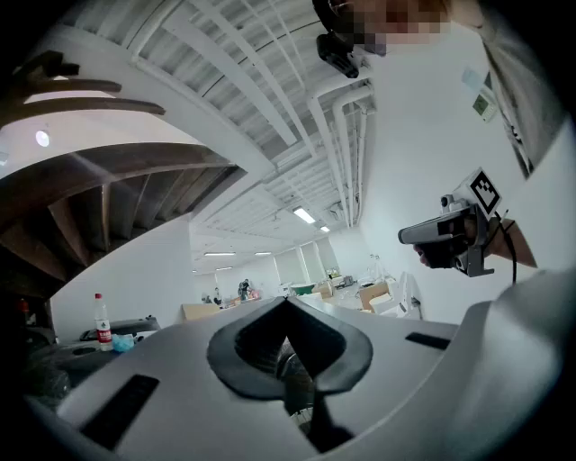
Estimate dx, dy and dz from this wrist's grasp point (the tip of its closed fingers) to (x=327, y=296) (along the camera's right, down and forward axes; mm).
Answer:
(1587, 2500, 4792)

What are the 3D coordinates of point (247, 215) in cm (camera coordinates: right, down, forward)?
(-85.5, -35.4, 295.2)

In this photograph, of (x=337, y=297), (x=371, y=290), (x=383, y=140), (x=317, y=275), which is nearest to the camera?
(x=383, y=140)

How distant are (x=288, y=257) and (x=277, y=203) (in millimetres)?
3727

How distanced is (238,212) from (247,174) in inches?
55.80

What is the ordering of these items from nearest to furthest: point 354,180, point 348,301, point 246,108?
1. point 246,108
2. point 354,180
3. point 348,301

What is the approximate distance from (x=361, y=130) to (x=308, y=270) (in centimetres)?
522.0

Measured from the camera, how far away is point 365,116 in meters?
0.866

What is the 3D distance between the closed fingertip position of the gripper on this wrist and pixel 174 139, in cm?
115.9

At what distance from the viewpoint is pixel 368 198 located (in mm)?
2561

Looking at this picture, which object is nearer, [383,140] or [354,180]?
[383,140]

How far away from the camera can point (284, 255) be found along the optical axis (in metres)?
5.869

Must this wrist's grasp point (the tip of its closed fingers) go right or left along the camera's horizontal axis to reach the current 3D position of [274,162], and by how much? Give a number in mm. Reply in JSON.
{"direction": "left", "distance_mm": 146}

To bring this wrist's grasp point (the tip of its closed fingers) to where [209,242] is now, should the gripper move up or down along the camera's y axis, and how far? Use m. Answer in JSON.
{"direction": "down", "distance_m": 0.275}

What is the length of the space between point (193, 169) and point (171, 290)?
1471mm

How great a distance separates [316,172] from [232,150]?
4.898 ft

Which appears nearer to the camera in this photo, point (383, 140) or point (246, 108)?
point (246, 108)

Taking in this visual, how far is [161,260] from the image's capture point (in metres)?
1.328

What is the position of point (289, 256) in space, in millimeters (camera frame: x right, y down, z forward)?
(130, 1068, 5798)

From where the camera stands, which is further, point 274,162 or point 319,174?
point 319,174

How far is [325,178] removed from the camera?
94.80 inches

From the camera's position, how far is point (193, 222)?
199.4 centimetres

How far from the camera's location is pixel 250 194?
1.848 meters

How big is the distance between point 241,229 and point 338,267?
4.050 metres

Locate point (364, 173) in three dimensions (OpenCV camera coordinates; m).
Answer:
(1.385, -1.027, 2.096)

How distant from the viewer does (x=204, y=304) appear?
64.44 inches

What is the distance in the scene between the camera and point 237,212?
8.688 ft
